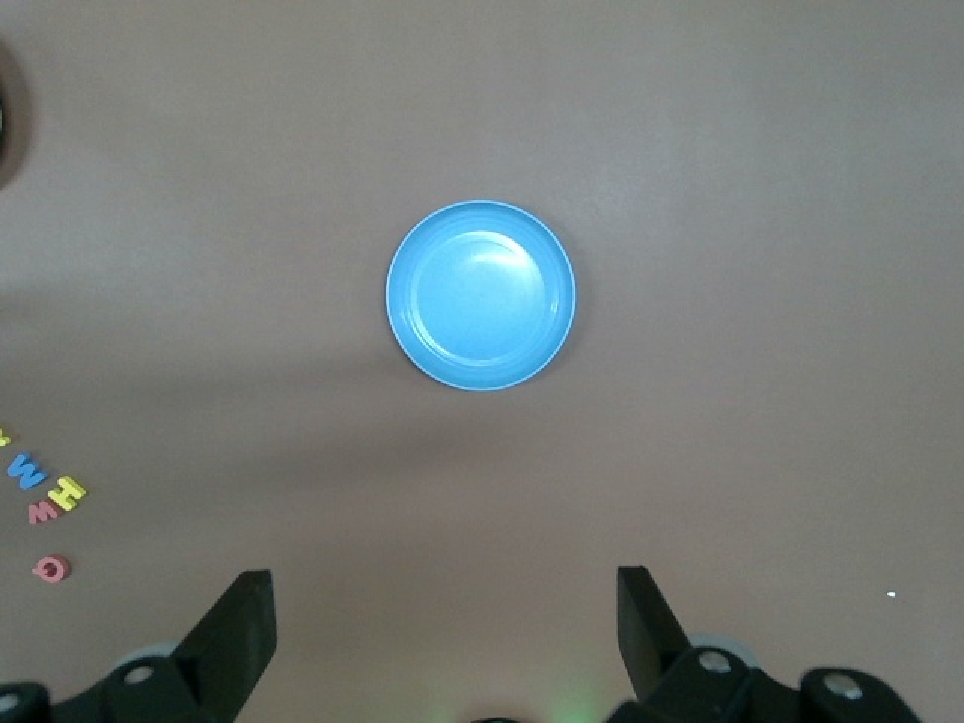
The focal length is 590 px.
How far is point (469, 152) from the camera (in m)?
0.61
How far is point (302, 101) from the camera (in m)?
0.60
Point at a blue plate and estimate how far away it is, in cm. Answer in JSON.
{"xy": [479, 289], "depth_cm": 62.2}
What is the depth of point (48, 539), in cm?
69.8
